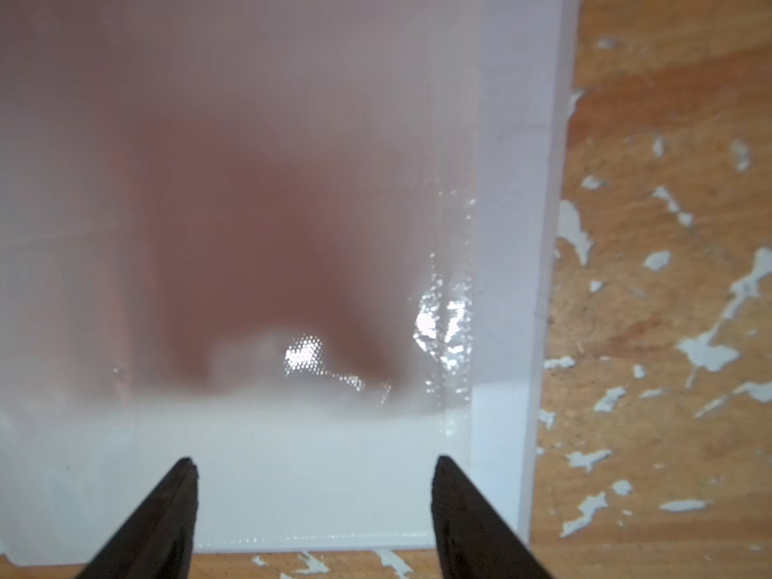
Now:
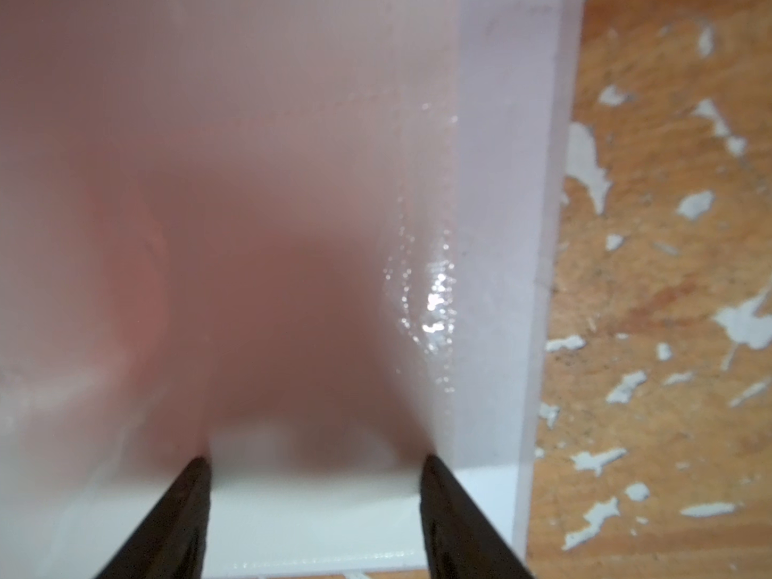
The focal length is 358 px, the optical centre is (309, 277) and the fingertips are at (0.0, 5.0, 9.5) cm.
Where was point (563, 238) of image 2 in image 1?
[556, 282]
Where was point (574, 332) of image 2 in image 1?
[566, 354]
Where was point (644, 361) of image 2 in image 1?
[623, 378]
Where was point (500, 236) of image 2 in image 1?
[508, 281]
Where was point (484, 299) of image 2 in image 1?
[496, 327]
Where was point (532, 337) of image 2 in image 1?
[533, 357]
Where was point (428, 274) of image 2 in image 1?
[452, 309]
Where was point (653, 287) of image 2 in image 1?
[627, 320]
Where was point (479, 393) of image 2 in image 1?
[490, 401]
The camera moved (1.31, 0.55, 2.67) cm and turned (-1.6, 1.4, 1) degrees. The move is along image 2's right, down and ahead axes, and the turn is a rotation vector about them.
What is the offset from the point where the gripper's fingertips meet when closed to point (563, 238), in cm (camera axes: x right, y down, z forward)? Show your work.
In image 1: (556, 282)
Lens distortion: small, but non-square pixels can throw off triangulation
Depth ~ 7.8 cm
Right of the camera = (x - centre x) * depth / focal length = (563 - 309) * 7.8 / 358 = 5.5 cm
Down from the camera = (y - centre y) * depth / focal length = (238 - 277) * 7.8 / 358 = -0.8 cm
Offset = (right, down, depth) - fingertips = (5.5, -0.8, 7.8) - (0.0, 5.0, 9.5) = (5.5, -5.8, -1.7) cm
Would the fingertips close on that exact spot? no
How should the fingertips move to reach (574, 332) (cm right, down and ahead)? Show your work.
In image 1: (566, 354)
Lens distortion: small
Without the rotation = (566, 354) rotated by (1.6, -1.4, -1) degrees = (553, 338)
Parallax in x = 553 - 574 = -21 px
Pixels from centre = 553 - 309 = 244 px
Depth = (focal length * move right - pixels from centre * move ahead) / parallax = (358 * 1.31 - 244 * 2.67) / (-21) = (468.98 - 651.48) / (-21) = -182.5 / (-21) = 8.7 cm
Right of the camera = (x - centre x) * depth / focal length = (574 - 309) * 8.7 / 358 = 6.4 cm
Down from the camera = (y - centre y) * depth / focal length = (332 - 277) * 8.7 / 358 = 1.3 cm
Offset = (right, down, depth) - fingertips = (6.4, 1.3, 8.7) - (0.0, 5.0, 9.5) = (6.4, -3.7, -0.8) cm
Would the fingertips close on that exact spot? no
